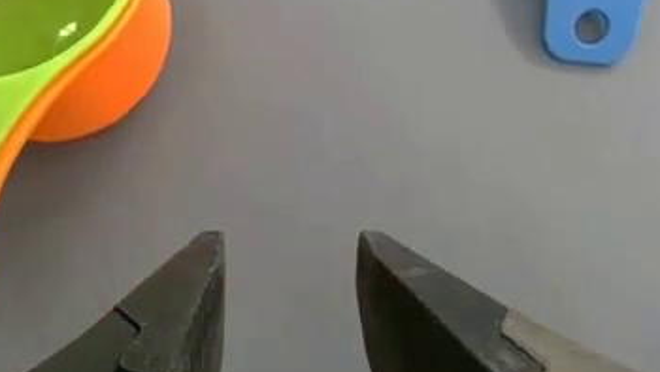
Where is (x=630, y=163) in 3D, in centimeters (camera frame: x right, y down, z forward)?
(10.4, -0.8, 22.7)

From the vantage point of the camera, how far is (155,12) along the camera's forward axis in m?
0.179

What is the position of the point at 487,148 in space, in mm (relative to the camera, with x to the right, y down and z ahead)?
(54, -13, 223)

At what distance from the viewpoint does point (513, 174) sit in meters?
0.222

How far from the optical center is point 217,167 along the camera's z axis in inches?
8.53

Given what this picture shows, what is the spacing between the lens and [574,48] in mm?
219

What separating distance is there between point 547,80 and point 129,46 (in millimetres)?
148

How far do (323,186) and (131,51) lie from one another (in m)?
0.081

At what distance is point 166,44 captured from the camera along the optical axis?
202 millimetres

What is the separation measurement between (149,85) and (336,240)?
0.083 meters

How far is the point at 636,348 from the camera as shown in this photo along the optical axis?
0.209 metres

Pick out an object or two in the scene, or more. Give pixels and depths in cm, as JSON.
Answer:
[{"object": "green cup", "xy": [4, 14], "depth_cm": 19.3}, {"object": "orange cup", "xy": [99, 70], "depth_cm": 16.3}]

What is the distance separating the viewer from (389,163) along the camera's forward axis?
220 millimetres

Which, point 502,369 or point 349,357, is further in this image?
point 349,357

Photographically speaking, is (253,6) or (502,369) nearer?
(502,369)

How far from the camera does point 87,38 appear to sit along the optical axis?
15.2 cm
